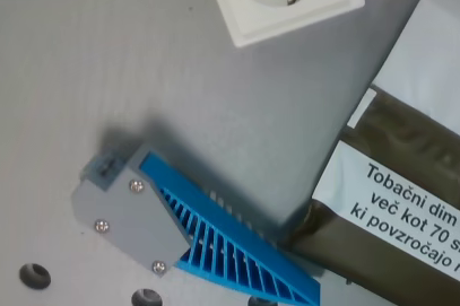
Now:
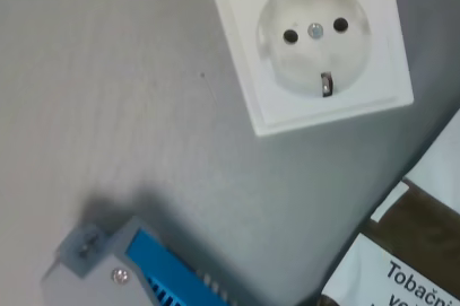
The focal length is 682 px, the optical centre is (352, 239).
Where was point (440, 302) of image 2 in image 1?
[416, 196]
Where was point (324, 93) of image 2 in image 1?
[288, 2]
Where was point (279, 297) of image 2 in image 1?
[276, 206]
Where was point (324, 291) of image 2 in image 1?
[314, 196]
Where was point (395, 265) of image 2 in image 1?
[373, 167]
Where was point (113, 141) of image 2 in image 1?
[121, 76]
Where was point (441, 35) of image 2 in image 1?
out of view
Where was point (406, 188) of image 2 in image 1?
[374, 93]
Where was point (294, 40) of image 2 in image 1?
out of view
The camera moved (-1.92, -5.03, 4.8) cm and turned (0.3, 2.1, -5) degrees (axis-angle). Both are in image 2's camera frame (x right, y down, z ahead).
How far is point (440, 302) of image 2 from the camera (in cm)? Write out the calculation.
In image 1: (416, 196)
Lens distortion: small
With the camera's turn undone = (416, 196) rotated by (-0.3, -2.1, 5) degrees = (394, 204)
Parallax in y = 204 - 302 = -98 px
Pixels from centre = 204 - 239 = -35 px
Depth = (focal length · move down - pixels from centre · move ahead) / parallax = (682 · (-5.03) - (-35) · 4.8) / (-98) = (-3430.46 - (-168)) / (-98) = -3262.46 / (-98) = 33.3 cm
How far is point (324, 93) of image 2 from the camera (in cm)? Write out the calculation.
In image 1: (288, 2)
Lens distortion: small
With the camera's turn undone = (288, 2) rotated by (-0.3, -2.1, 5) degrees = (284, -1)
Parallax in y = -1 - 93 = -94 px
Pixels from centre = -1 - 239 = -240 px
Depth = (focal length · move down - pixels from centre · move ahead) / parallax = (682 · (-5.03) - (-240) · 4.8) / (-94) = (-3430.46 - (-1152)) / (-94) = -2278.46 / (-94) = 24.2 cm
